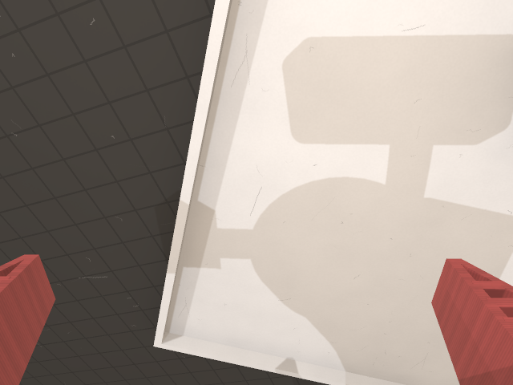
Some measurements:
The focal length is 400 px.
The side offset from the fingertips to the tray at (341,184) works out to 3.8 cm to the right.
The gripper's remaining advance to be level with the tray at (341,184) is 6.8 cm.
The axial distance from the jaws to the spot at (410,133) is 6.5 cm.
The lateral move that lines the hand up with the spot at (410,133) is 6.0 cm to the right.
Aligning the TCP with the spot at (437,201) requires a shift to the right.
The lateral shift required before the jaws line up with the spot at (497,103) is 8.7 cm to the right.
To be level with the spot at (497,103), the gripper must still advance 6.2 cm.
